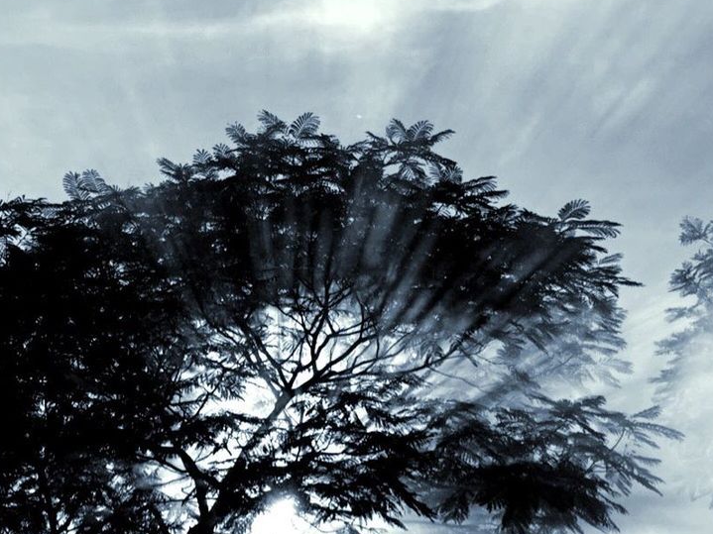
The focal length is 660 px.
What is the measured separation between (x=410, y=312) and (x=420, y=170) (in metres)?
2.42

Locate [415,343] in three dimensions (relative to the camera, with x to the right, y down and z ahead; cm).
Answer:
(110, 140, 1212)

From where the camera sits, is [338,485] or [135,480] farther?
[135,480]

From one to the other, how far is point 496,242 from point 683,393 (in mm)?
15086

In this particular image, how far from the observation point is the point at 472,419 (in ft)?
31.9

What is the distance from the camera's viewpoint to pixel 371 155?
1051cm

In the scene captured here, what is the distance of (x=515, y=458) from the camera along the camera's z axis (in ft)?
29.8

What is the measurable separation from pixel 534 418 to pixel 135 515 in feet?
19.7

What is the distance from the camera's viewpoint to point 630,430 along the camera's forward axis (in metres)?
10.5

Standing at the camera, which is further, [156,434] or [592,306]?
[592,306]

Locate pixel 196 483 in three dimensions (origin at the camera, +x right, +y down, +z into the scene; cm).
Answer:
(-242, 332, 1033)

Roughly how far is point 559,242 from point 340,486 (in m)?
4.73

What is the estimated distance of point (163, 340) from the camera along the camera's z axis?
9691 mm

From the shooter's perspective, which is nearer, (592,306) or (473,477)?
(473,477)

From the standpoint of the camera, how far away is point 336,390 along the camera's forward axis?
1078cm

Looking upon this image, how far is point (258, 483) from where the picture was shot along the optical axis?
30.0 ft

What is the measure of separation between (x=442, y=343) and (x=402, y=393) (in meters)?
2.23

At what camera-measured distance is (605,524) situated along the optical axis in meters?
9.03

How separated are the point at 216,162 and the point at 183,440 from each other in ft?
14.2

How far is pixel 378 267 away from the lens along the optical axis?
10880 millimetres

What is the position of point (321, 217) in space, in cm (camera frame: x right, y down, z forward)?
(-53, -78, 1043)
